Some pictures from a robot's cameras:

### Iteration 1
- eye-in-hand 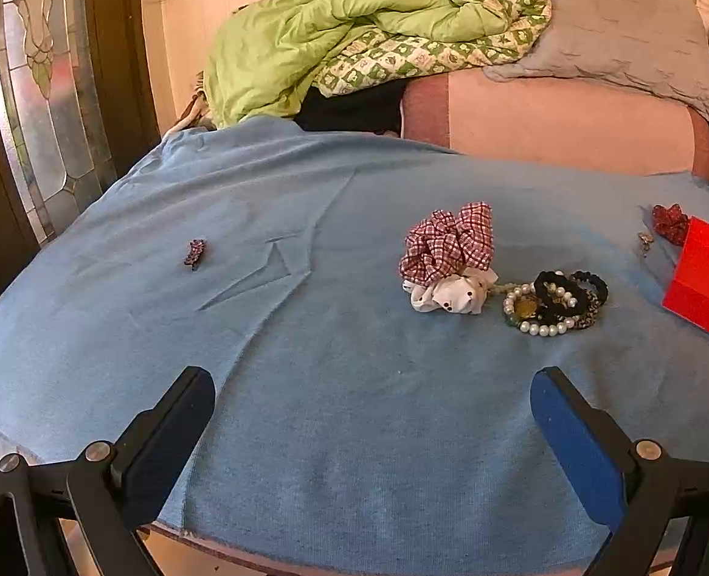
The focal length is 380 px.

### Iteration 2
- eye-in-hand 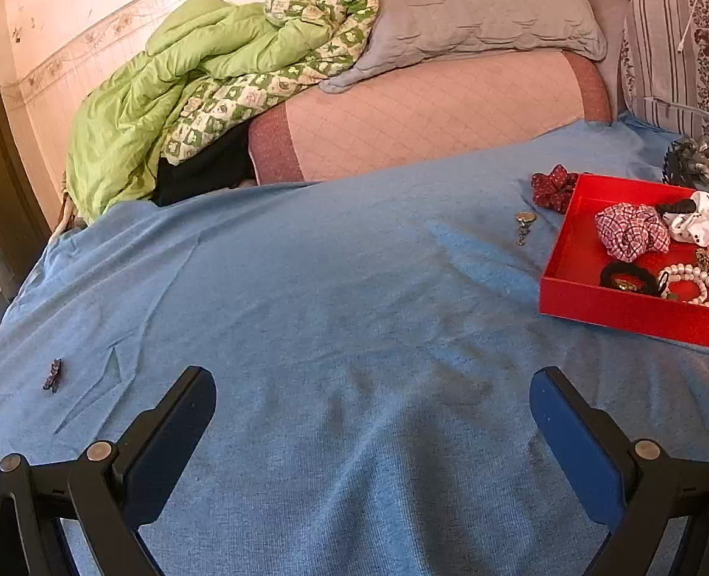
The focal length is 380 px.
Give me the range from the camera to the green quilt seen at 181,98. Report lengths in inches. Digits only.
27.7

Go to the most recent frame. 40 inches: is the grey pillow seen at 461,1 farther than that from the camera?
Nope.

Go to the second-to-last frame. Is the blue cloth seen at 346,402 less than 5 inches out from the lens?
Nope.

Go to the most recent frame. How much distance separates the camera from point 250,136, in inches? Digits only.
28.0

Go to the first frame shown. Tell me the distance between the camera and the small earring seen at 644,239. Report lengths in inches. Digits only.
16.2

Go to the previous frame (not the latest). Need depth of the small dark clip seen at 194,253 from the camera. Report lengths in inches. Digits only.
16.2

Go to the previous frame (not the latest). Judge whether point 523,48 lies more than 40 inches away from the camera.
Nope.

